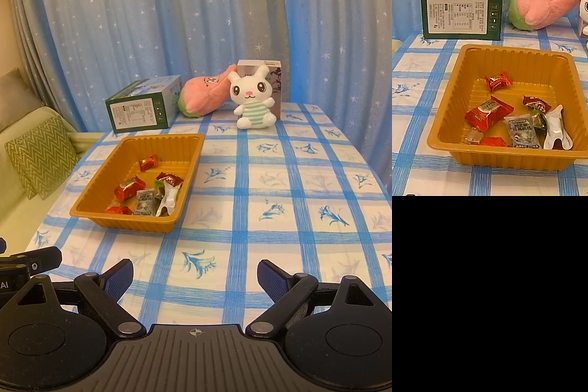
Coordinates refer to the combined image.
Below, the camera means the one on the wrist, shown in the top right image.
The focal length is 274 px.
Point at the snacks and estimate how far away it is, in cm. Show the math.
Pixel: (517, 123)
Edges: (509, 136), (535, 129)
Apparent size = √((535 - 509)² + (136 - 129)²) = 27 px
Physical size ≈ 4.0 cm
Distance = focal length · physical size / apparent size = 274 · 4.0 / 27 = 40.6 cm
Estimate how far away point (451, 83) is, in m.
0.42
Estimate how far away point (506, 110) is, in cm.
44.2
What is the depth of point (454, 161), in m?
0.39
